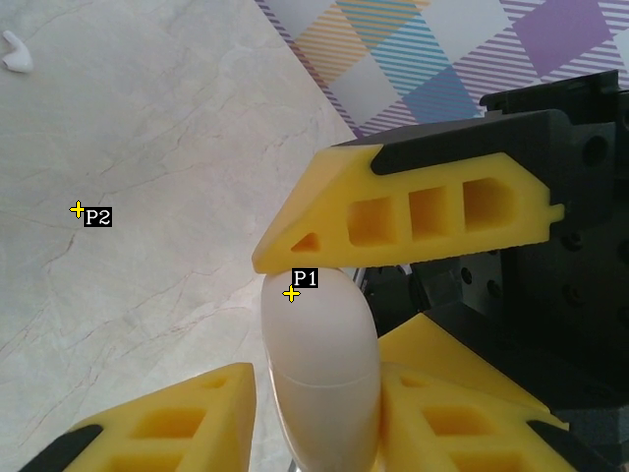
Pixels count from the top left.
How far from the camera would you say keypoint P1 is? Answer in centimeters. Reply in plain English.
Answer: That's 7.3 centimeters.
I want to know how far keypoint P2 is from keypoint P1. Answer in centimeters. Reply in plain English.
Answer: 24.4 centimeters or so.
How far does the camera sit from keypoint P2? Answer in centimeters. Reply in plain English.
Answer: Around 26.1 centimeters.
